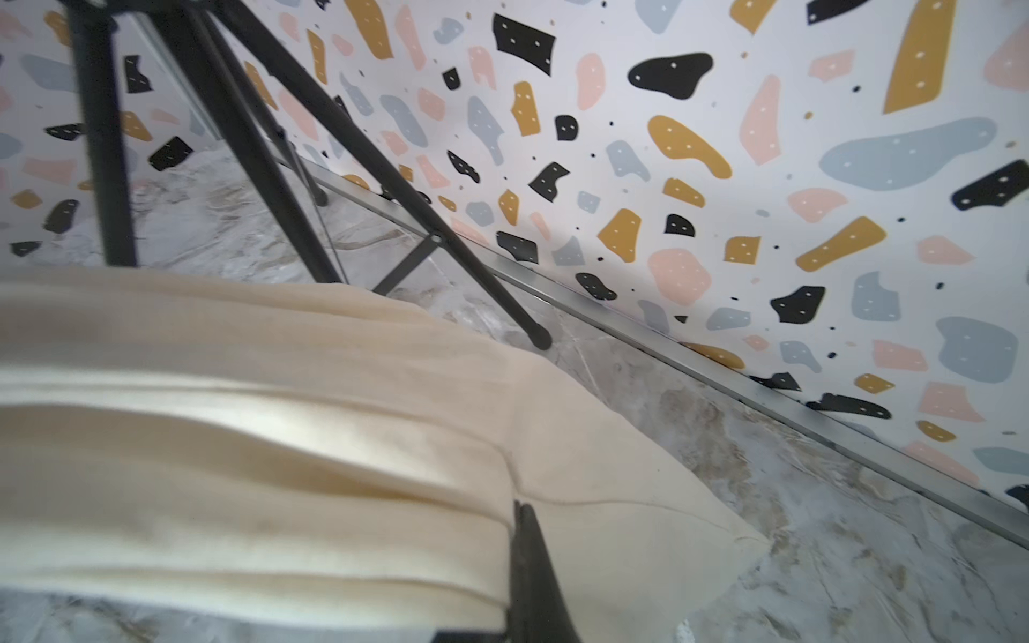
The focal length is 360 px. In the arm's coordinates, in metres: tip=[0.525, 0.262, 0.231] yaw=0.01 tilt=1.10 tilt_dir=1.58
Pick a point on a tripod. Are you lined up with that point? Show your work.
Tripod: pixel (184, 23)
Going straight down, the gripper lands at: (507, 575)
Gap right in the picture ≈ -0.143 m
Gap up in the picture ≈ 0.175 m
Picture right, in the arm's axes = (cos(yaw), sin(yaw)) = (cos(0.01), sin(0.01)) = (1.000, 0.010)
Picture up, in the arm's axes = (-sin(yaw), cos(yaw)) = (-0.010, 1.000)
Move = gap right · picture right + gap up · picture up = -0.143 · (1.000, 0.010) + 0.175 · (-0.010, 1.000) = (-0.145, 0.174) m
New position = tip + move = (0.525, 0.262) + (-0.145, 0.174) = (0.380, 0.436) m
Distance to move = √((-0.145)² + 0.174²) = 0.226 m
Lined up (within 0.02 m)? 0.226 ≥ 0.02, so no
